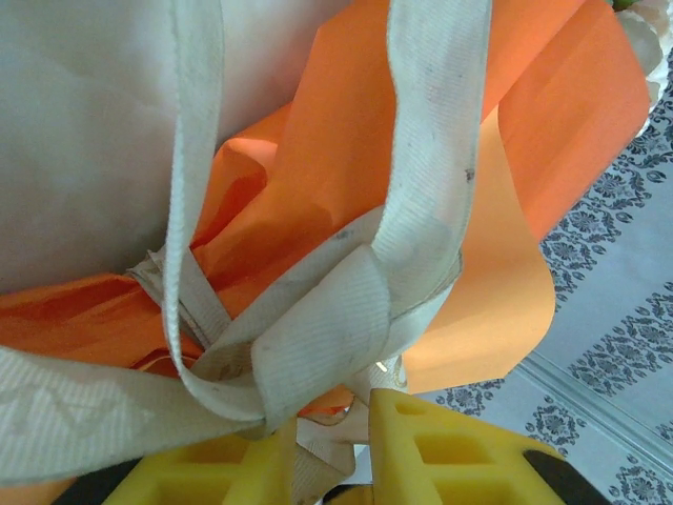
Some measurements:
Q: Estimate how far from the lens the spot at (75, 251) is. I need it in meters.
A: ~0.097 m
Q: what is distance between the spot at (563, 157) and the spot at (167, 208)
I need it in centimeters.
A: ~13.5 cm
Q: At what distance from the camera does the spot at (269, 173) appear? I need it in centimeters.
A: ~10.4 cm
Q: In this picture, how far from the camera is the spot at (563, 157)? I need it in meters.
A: ~0.148 m
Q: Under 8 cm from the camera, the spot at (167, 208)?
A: no
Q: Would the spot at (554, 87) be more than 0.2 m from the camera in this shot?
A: no
